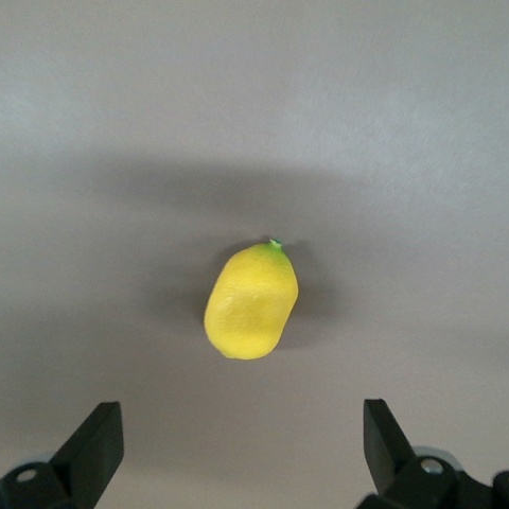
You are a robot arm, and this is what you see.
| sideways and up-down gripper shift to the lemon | 0 cm right, 2 cm up. |
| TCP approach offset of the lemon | 11 cm. |
